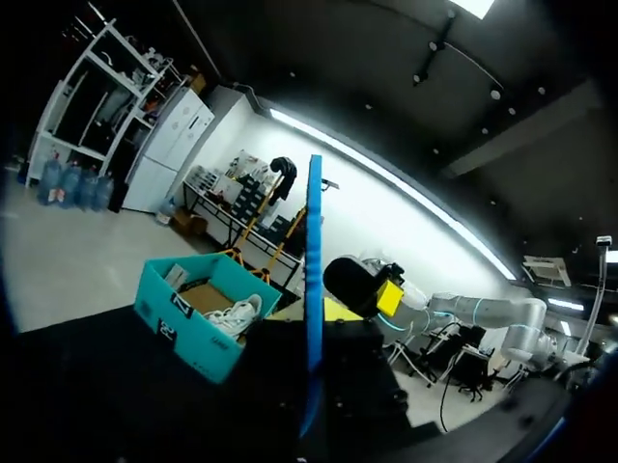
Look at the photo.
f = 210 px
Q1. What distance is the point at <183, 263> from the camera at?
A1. 0.495 m

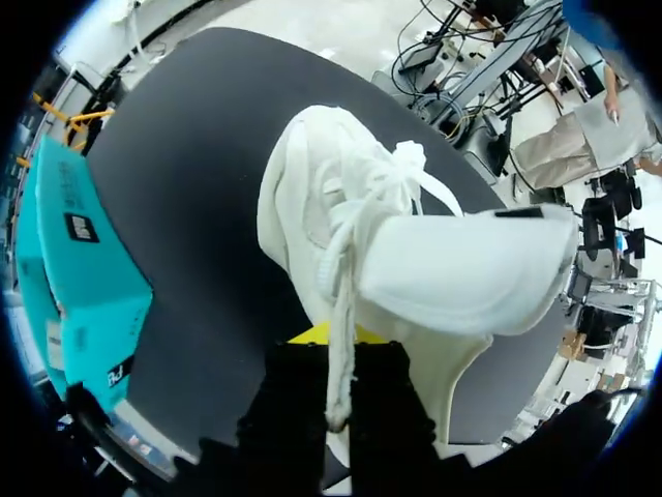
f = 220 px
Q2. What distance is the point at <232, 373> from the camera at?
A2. 0.212 m

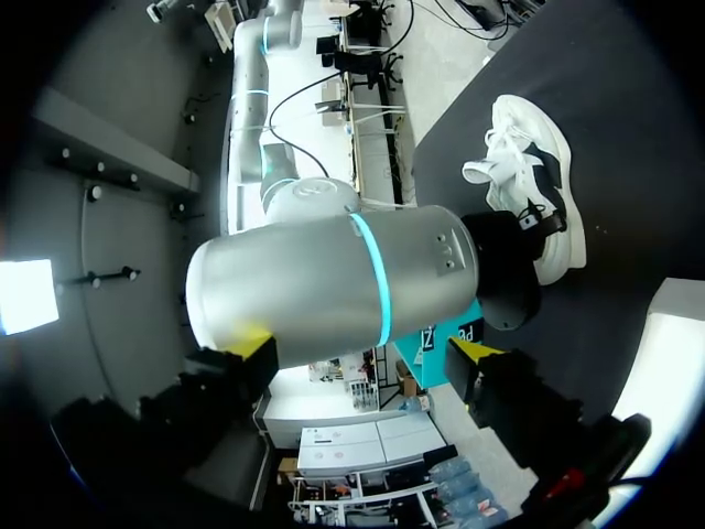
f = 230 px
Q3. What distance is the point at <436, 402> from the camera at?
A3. 2.489 m

